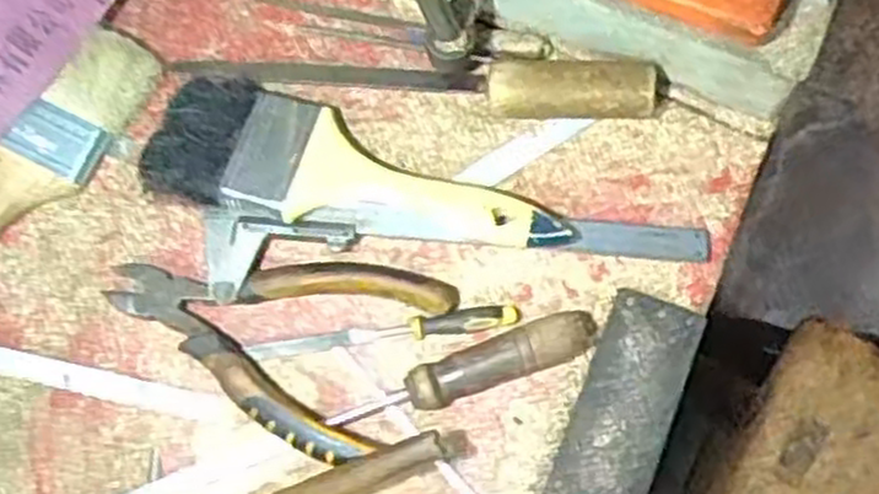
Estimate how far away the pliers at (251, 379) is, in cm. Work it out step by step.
Edge pixels: (104, 293), (448, 311)
Actual size across the view: about 15.3 cm
Apparent size = sqrt((448 - 104)^2 + (311 - 293)^2) = 344 px
Focal length: about 920 px
Depth = focal length * actual size / apparent size = 920 * 15.3 / 344 = 40.9 cm
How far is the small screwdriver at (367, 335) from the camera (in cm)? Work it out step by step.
Edge pixels: (247, 353), (521, 313)
Actual size across the view: about 12.4 cm
Apparent size = sqrt((521 - 247)^2 + (353 - 313)^2) = 277 px
Depth = focal length * actual size / apparent size = 920 * 12.4 / 277 = 41.2 cm
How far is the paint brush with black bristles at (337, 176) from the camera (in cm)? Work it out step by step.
Edge pixels: (163, 118), (577, 237)
Actual size across the view: about 19.6 cm
Apparent size = sqrt((577 - 163)^2 + (237 - 118)^2) = 431 px
Depth = focal length * actual size / apparent size = 920 * 19.6 / 431 = 41.8 cm
